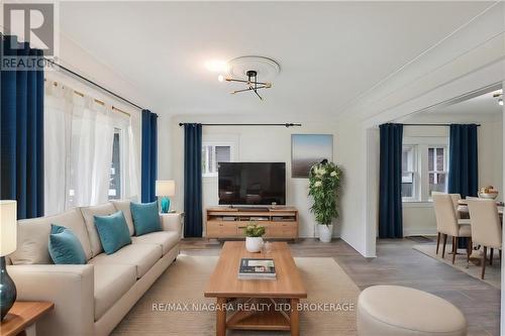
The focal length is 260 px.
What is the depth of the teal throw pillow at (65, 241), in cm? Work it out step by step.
Endpoints: (63, 226), (63, 264)
Actual size ≈ 29.7 cm
Apparent size = 264 - 226 = 38 px
Depth = focal length * actual size / apparent size = 260 * 29.7 / 38 = 203.2 cm
